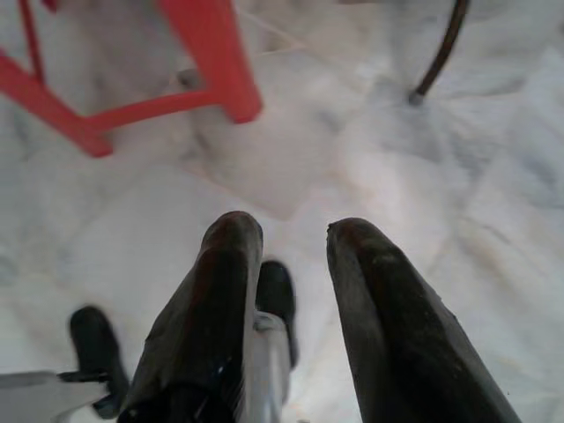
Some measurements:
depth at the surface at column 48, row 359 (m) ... 0.652
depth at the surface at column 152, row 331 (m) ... 0.064
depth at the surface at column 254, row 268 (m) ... 0.084
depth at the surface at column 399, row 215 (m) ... 0.662
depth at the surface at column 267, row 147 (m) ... 0.668
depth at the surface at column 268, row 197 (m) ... 0.663
